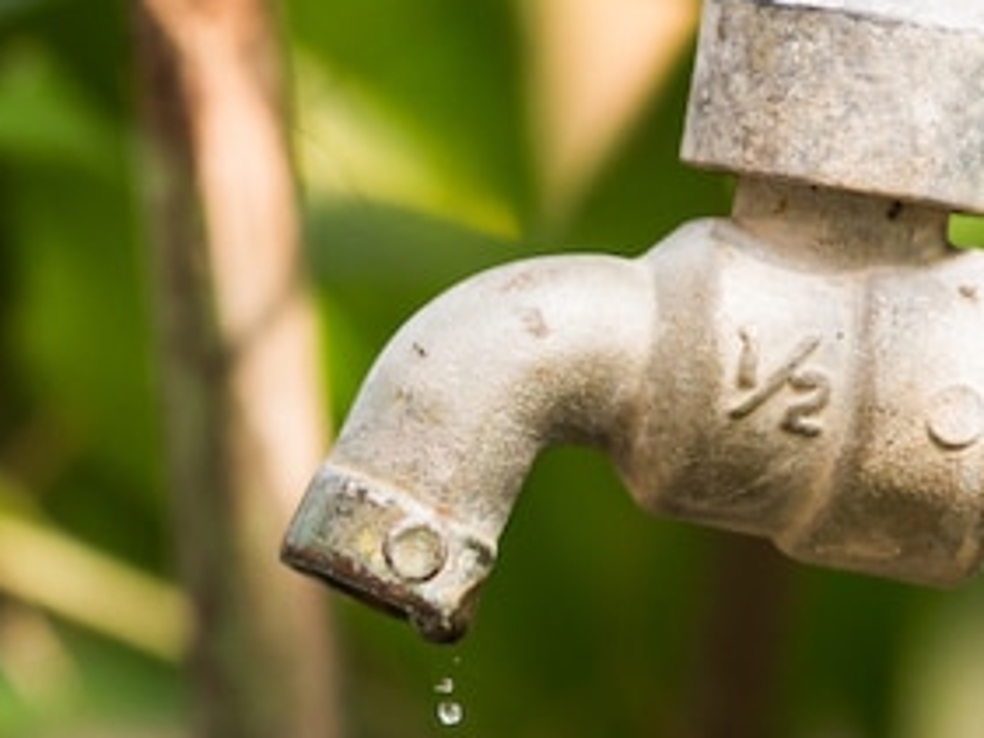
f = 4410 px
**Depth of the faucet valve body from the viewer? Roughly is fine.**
roughly 325 mm

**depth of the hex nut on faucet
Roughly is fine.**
roughly 323 mm

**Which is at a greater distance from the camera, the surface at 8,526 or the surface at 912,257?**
the surface at 8,526

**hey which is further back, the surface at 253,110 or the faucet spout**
the surface at 253,110

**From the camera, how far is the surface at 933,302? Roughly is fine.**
roughly 326 mm

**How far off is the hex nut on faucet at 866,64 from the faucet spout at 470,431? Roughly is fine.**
roughly 40 mm

